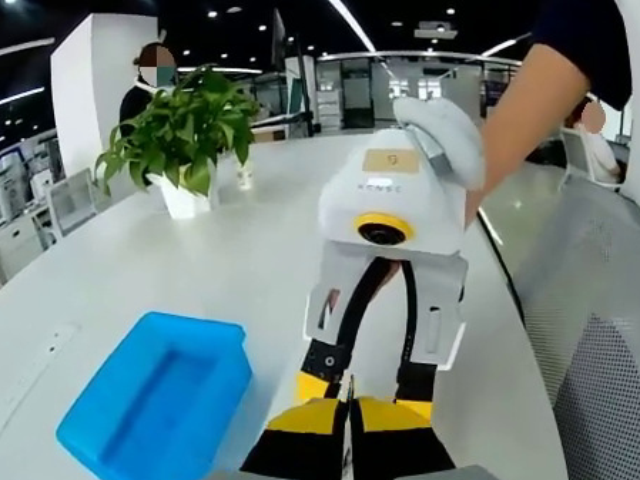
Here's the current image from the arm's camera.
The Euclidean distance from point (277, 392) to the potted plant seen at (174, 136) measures 510 mm.
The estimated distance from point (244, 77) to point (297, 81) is 4192 mm.
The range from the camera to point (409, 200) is 119 mm.
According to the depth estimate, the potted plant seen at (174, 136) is 521 mm from the camera.
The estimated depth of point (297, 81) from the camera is 1737 mm.
